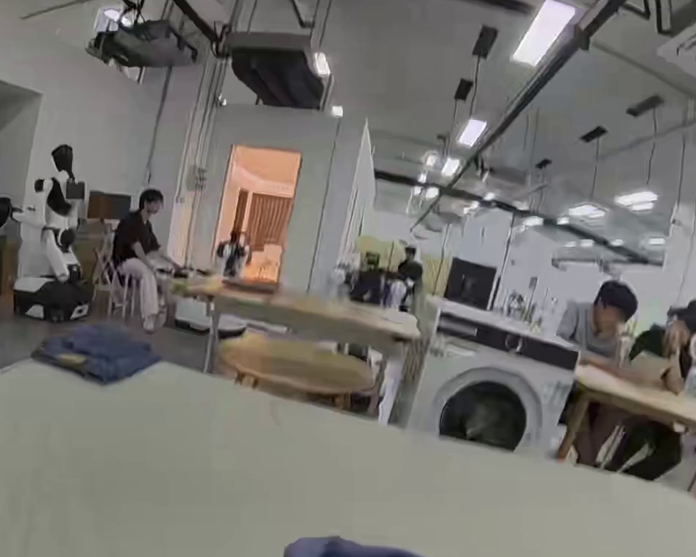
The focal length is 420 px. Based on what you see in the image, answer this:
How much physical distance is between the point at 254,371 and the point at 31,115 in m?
4.543

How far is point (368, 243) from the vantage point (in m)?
8.114

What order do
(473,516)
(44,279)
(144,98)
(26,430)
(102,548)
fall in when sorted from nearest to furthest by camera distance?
(102,548) → (26,430) → (473,516) → (44,279) → (144,98)

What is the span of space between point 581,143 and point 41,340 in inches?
425.01

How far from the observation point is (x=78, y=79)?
4.281 m

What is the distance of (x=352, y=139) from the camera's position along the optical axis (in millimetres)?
6460

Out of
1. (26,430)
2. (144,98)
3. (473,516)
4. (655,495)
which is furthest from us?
(144,98)

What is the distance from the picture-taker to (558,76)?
273.41 inches

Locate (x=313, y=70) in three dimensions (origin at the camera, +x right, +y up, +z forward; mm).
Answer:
(-394, 2993, 5618)

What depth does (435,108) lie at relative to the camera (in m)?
9.261

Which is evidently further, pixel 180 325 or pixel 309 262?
pixel 309 262

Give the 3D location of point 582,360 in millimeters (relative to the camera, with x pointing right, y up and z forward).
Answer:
(1249, -360, 1997)

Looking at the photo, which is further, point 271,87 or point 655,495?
point 271,87

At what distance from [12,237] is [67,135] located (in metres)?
1.449

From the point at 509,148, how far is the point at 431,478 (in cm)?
975.0

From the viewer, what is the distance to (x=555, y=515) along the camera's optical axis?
707mm

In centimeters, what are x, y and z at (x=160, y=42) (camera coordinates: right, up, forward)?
(-227.3, 327.0, 472.8)

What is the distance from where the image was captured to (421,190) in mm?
9442

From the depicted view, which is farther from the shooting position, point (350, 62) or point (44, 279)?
point (350, 62)

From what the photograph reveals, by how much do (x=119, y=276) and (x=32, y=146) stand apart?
207.1cm

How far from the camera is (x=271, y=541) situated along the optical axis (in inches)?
18.20

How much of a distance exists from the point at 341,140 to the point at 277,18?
10.079ft

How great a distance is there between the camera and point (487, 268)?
8368mm
